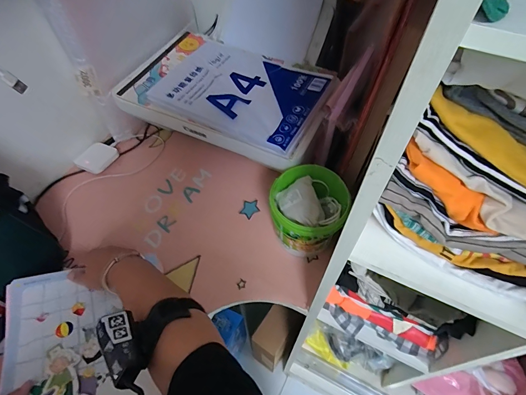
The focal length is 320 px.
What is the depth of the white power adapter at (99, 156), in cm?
71.4
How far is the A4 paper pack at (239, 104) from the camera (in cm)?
62.2
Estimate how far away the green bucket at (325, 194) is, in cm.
58.5
